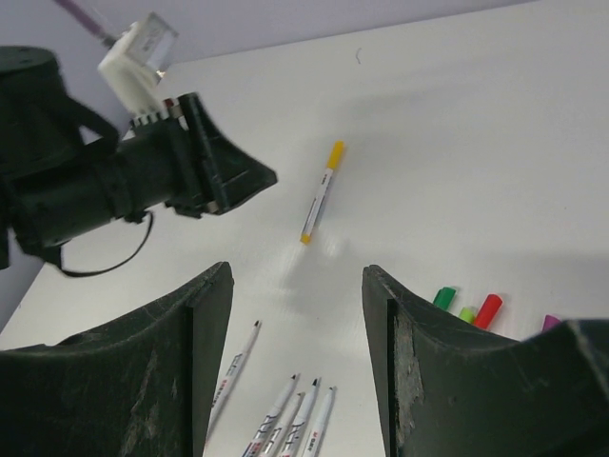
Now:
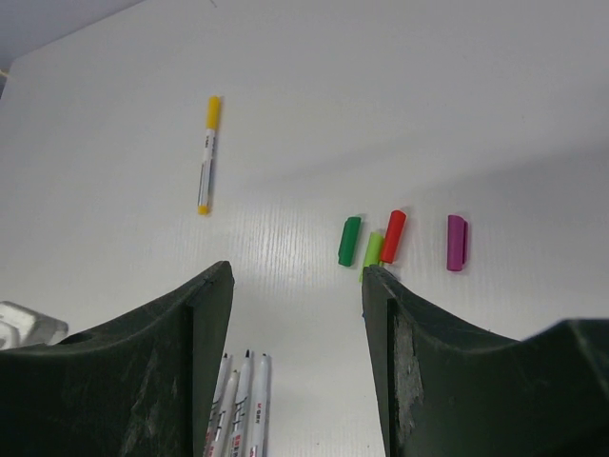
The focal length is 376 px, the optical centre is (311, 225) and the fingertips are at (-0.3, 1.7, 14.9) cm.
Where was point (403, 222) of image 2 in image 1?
[498, 307]
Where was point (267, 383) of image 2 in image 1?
[327, 416]
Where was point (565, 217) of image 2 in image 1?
out of view
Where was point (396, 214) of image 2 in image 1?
[492, 298]
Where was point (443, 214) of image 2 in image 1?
[541, 312]
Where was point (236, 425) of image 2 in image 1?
[288, 445]
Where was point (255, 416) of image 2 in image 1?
[308, 443]
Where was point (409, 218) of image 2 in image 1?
[504, 305]
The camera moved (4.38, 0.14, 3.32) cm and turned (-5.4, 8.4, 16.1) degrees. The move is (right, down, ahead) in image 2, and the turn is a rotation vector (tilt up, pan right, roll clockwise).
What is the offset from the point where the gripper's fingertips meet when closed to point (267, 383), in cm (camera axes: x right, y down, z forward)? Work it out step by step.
Match in image 1: (327, 416)
Lens distortion: small
Without the rotation = (327, 416) rotated by (5.4, -8.4, -16.1) degrees = (318, 369)
Parallax in x = 318 - 267 = 51 px
Pixels from centre = 318 - 311 = 7 px
Depth = (focal length * move right - pixels from centre * move ahead) / parallax = (376 * 4.38 - 7 * 3.32) / 51 = (1646.88 - 23.24) / 51 = 1623.64 / 51 = 31.8 cm
Right of the camera = (x - centre x) * depth / focal length = (267 - 311) * 31.8 / 376 = -3.7 cm
Down from the camera = (y - centre y) * depth / focal length = (383 - 225) * 31.8 / 376 = 13.4 cm
Offset = (right, down, depth) - fingertips = (-3.7, 13.4, 31.8) - (-0.3, 1.7, 14.9) = (-3.4, 11.7, 16.9) cm
Between the fingers? no
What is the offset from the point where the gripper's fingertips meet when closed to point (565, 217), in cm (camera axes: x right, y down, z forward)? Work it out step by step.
Match in image 1: out of view, so can't triangulate
Depth ≈ 25.9 cm
Right of the camera ≈ 17.8 cm
Down from the camera ≈ -0.6 cm
Offset = (right, down, depth) - fingertips = (17.8, -0.6, 25.9) - (-0.3, 1.7, 14.9) = (18.1, -2.3, 11.0) cm
Between the fingers? no
